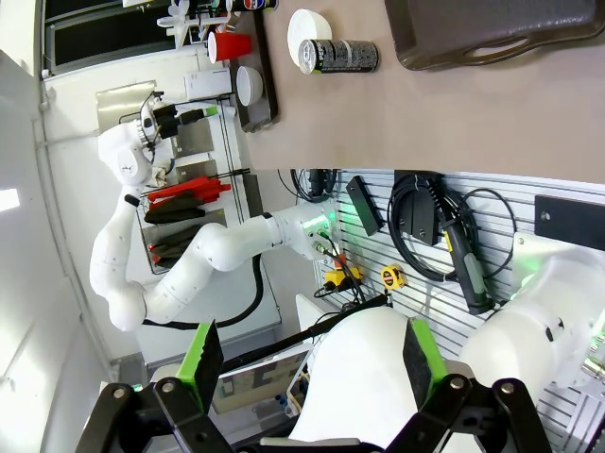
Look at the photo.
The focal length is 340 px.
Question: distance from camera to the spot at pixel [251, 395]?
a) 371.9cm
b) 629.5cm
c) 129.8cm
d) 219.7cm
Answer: c) 129.8cm

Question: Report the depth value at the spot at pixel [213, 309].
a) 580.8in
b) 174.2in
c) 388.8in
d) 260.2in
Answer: b) 174.2in

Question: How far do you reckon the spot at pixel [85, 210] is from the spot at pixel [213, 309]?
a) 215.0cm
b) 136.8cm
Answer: a) 215.0cm

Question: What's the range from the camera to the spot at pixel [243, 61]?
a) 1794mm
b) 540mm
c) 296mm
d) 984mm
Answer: d) 984mm

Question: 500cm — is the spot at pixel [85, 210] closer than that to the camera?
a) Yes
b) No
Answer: a) Yes

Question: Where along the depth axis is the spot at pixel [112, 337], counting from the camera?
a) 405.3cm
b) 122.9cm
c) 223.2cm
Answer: a) 405.3cm

